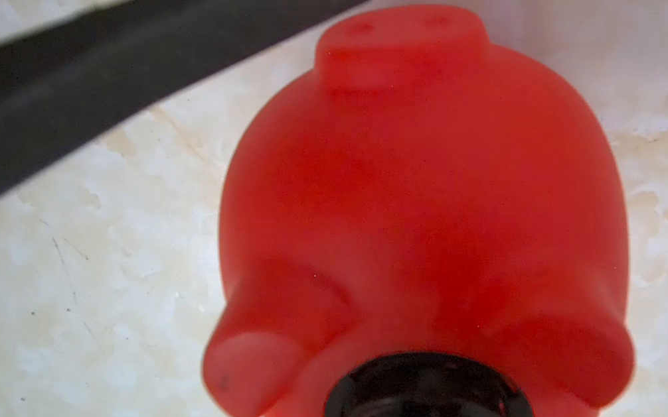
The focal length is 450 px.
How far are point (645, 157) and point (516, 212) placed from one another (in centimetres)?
11.4

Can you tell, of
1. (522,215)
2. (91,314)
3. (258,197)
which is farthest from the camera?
(91,314)

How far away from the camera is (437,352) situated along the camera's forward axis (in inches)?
3.29

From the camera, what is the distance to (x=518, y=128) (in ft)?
0.267

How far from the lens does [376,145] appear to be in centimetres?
8.5

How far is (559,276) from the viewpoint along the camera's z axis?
0.071 metres

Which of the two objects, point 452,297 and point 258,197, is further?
point 258,197

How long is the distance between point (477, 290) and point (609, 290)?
28 millimetres

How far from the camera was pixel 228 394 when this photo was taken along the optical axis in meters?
0.088

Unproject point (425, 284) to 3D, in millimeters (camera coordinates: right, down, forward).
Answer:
(16, 12, 77)

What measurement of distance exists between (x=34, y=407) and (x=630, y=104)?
306 mm

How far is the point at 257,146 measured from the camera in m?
0.103

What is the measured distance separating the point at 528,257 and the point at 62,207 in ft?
0.681

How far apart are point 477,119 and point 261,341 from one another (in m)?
0.054

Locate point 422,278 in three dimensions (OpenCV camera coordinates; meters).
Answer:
(0.016, 0.011, 0.078)

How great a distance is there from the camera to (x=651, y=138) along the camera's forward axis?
14.6 centimetres

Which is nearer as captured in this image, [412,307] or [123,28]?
[123,28]

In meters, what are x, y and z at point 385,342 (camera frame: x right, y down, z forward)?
(0.010, 0.023, 0.085)

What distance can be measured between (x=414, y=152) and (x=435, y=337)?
3.2 cm

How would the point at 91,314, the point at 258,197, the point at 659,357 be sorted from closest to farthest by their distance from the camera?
the point at 258,197 → the point at 659,357 → the point at 91,314

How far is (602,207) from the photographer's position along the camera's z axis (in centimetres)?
8.2

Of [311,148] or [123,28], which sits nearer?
[123,28]

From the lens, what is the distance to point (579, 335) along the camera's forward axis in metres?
0.069
